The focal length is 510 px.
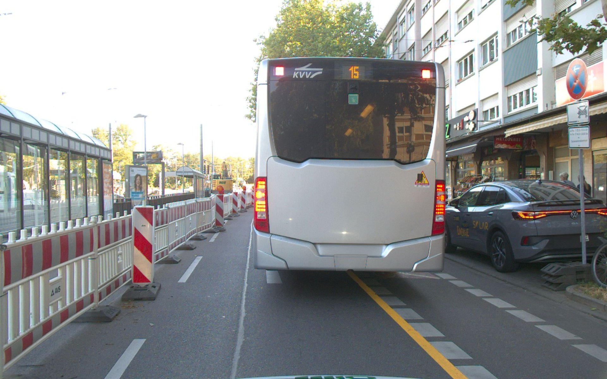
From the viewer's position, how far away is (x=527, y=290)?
7.78 metres

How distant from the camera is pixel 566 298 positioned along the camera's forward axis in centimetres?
712

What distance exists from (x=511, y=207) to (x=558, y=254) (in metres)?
1.11

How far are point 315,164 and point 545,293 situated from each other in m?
4.00

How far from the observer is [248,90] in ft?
154

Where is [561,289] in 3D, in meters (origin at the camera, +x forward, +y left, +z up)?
(7.60, -3.77, -1.46)

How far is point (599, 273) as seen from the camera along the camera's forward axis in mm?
7562

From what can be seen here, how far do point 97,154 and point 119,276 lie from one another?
9.12 meters

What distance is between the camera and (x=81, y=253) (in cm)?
532

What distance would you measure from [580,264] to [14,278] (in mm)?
7503

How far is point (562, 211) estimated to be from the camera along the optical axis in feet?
27.9

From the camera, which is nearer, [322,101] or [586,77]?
[322,101]

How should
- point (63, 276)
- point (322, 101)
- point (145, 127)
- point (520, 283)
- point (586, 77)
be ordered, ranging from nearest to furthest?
1. point (63, 276)
2. point (322, 101)
3. point (586, 77)
4. point (520, 283)
5. point (145, 127)

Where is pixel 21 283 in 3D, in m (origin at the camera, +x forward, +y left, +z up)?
(4.00, 2.25, -0.72)

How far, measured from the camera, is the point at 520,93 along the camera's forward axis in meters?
22.1

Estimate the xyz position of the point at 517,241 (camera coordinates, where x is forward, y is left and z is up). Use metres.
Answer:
(8.77, -3.59, -0.90)

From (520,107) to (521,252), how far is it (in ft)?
48.8

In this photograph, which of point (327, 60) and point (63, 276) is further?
point (327, 60)

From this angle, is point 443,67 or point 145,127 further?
point 145,127

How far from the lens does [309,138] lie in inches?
253

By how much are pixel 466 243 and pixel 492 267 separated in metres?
1.17

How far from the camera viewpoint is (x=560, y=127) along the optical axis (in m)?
18.4

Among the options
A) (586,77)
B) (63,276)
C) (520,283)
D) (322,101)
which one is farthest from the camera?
(520,283)
